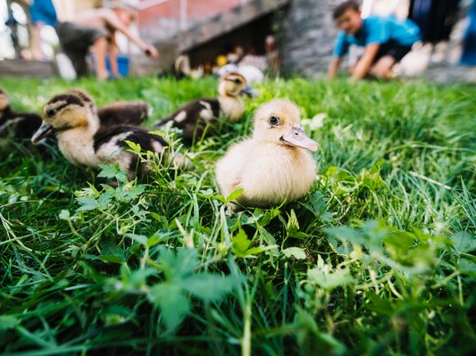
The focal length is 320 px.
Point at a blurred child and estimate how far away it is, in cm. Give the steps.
Pixel: (98, 38)
Edges: (61, 45), (134, 33)
Size in the image = √((134 - 61)² + (45 - 33)²) = 74 px
True size ≈ 55.0 cm
Distance = focal length · true size / size in the image = 320 · 55.0 / 74 = 237.8 cm
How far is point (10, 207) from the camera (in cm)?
70.3
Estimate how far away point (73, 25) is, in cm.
231.6
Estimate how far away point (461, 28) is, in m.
2.076
